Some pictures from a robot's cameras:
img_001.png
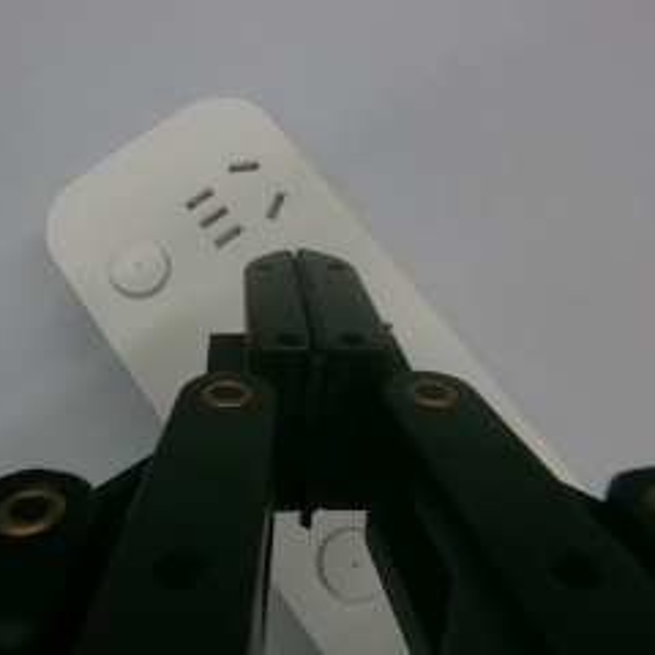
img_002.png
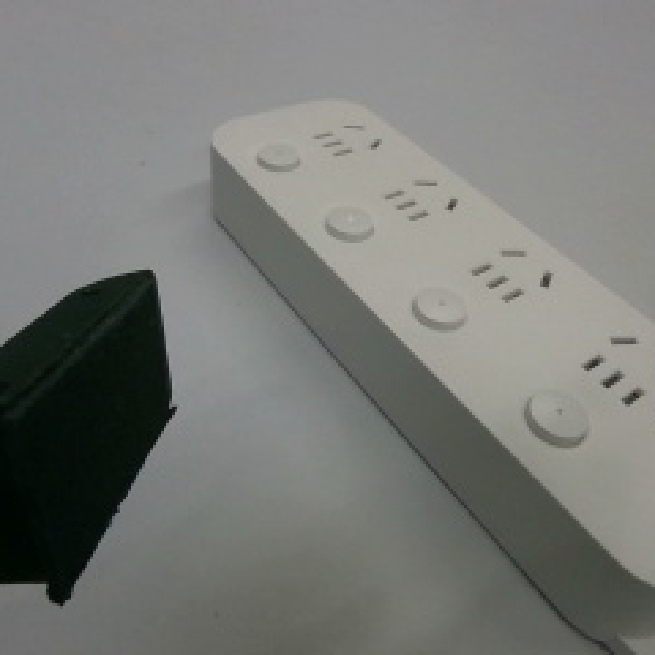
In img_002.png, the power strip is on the right.
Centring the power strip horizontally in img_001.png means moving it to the right.
